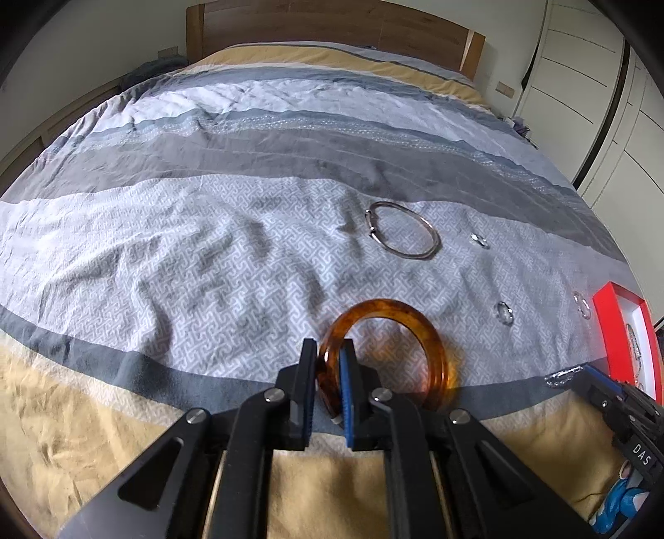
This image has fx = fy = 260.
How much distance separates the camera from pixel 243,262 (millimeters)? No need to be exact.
161 millimeters.
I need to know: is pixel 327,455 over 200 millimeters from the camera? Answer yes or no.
No.
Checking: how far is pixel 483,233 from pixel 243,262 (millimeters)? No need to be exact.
224 millimeters.
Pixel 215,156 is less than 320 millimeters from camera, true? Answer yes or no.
Yes.
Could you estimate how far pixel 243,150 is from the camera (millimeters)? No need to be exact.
258 millimeters.
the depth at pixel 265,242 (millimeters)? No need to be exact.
176 millimeters.
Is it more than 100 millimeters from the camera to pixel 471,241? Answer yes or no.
Yes.
